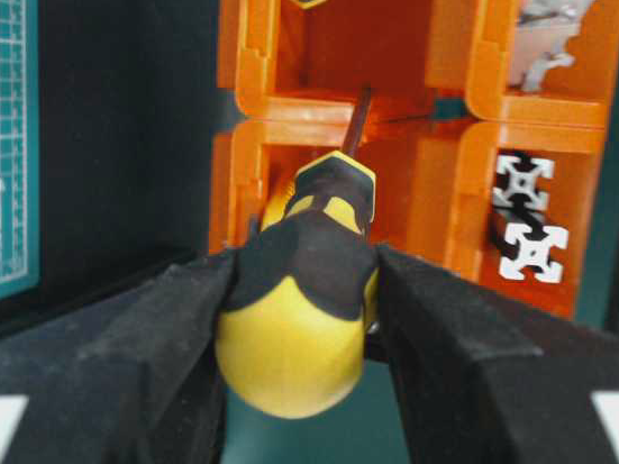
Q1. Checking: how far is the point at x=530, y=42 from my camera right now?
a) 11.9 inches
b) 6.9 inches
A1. a

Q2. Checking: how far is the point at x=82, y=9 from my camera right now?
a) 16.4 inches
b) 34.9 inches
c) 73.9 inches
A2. a

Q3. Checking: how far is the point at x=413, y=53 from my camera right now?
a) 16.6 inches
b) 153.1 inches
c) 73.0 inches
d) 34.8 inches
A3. a

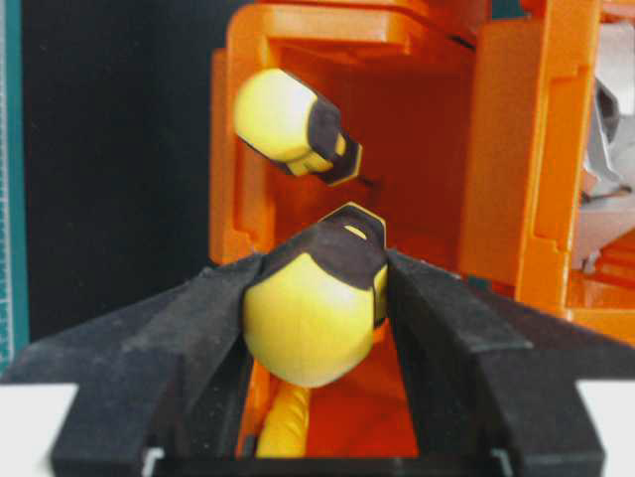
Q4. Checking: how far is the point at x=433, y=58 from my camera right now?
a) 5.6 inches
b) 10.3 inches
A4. b

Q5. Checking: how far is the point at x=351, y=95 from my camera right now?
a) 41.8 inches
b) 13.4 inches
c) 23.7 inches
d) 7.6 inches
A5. b

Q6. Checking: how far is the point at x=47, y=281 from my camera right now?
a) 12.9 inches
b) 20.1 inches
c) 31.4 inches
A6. a

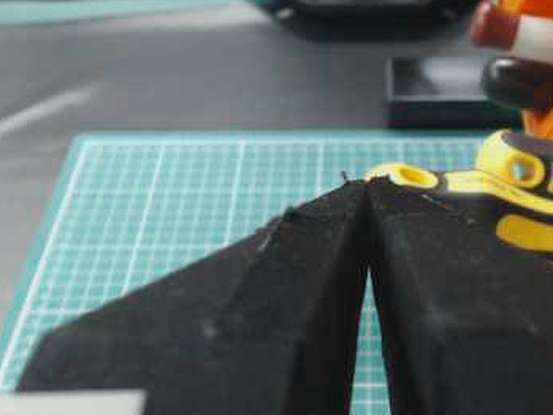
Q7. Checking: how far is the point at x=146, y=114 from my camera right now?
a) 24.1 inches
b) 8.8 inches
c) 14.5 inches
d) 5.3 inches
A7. a

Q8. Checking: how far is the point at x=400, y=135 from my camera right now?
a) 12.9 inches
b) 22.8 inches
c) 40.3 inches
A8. b

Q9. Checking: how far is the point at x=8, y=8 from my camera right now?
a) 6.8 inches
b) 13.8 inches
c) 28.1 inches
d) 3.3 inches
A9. c

